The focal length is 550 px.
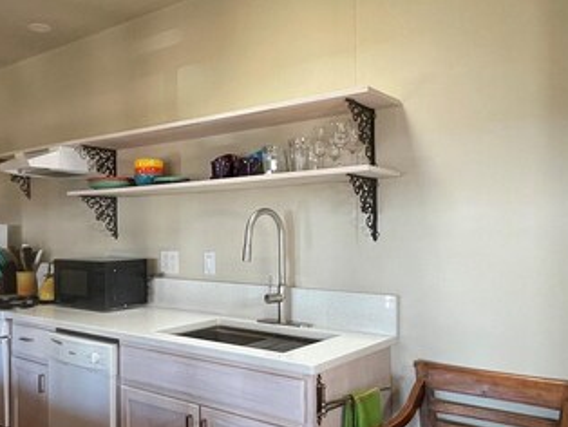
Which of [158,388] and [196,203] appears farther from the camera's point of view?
[196,203]

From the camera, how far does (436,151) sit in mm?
2236

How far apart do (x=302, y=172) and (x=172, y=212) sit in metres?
1.06

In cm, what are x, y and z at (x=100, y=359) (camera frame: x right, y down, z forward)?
(-80, 63, 228)

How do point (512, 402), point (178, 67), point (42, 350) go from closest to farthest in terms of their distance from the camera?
1. point (512, 402)
2. point (42, 350)
3. point (178, 67)

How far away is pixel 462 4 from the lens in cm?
220

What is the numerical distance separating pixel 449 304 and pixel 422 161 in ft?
1.85

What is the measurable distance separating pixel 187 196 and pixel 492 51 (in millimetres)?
1595

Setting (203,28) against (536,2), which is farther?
(203,28)

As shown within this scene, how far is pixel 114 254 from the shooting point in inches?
129

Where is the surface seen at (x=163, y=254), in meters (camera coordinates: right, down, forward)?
(-0.69, 0.23, 3.03)

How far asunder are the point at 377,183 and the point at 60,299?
1.92 metres

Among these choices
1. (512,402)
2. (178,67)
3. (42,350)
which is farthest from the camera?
(178,67)

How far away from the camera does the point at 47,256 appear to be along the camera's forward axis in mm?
3625

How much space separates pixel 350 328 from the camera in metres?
2.37

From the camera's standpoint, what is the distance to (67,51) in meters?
3.57

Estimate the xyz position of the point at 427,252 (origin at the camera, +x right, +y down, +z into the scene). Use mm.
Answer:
(549, 156, 2240)

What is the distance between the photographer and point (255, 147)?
270 cm

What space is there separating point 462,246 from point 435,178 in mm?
285

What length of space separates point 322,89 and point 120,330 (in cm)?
138

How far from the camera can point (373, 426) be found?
1.98 m

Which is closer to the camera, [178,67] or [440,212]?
[440,212]

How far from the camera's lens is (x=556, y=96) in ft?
6.66
